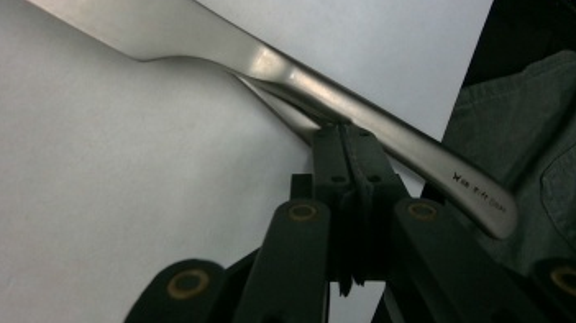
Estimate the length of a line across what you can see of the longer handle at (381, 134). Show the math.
Actual size ≈ 8.1 cm
Endpoints: (285, 72), (515, 222)
Size in pixels = √((515 − 285)² + (222 − 72)²) = 275 px
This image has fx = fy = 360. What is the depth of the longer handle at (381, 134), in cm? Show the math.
Depth = focal length × actual size ÷ size in pixels = 360 × 8.1 ÷ 275 = 10.6 cm
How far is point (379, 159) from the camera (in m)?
0.081
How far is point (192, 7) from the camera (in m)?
0.099
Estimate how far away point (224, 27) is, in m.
0.102
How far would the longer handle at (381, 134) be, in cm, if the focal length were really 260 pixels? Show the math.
Depth = focal length × actual size ÷ size in pixels = 260 × 8.1 ÷ 275 = 7.7 cm
